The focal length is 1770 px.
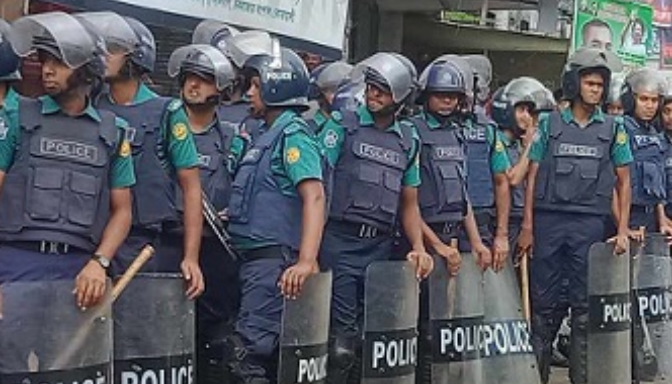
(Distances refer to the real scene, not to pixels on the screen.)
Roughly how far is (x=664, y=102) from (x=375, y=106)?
395 cm

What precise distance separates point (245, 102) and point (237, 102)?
0.20ft

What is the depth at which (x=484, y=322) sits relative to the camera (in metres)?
9.17

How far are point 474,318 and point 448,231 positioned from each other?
21.6 inches

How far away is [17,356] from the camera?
6273 millimetres

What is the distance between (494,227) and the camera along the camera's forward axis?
10.2 metres

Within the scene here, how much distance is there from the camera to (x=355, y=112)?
28.0ft

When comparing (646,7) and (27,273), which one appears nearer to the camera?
(27,273)

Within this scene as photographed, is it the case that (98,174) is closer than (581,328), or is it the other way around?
(98,174)

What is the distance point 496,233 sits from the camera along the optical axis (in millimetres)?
9609

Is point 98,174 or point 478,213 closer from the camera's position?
point 98,174

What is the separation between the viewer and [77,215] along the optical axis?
21.9ft

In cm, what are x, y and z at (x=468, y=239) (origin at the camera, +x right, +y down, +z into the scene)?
(70, 25, 937)

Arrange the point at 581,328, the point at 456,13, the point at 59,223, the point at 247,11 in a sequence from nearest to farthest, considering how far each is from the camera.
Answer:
the point at 59,223 < the point at 581,328 < the point at 247,11 < the point at 456,13

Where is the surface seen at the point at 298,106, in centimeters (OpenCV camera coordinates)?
(-17, -40, 829)

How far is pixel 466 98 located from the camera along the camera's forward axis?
9020mm

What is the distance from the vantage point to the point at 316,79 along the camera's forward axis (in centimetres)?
994

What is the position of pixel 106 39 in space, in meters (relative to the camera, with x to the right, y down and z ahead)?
(-0.94, -0.62, 7.32)

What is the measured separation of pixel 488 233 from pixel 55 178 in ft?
14.9

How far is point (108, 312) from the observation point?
6537mm

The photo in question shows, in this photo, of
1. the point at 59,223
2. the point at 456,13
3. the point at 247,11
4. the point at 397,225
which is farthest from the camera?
the point at 456,13

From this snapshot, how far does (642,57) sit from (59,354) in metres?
13.3

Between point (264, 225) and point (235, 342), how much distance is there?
54cm
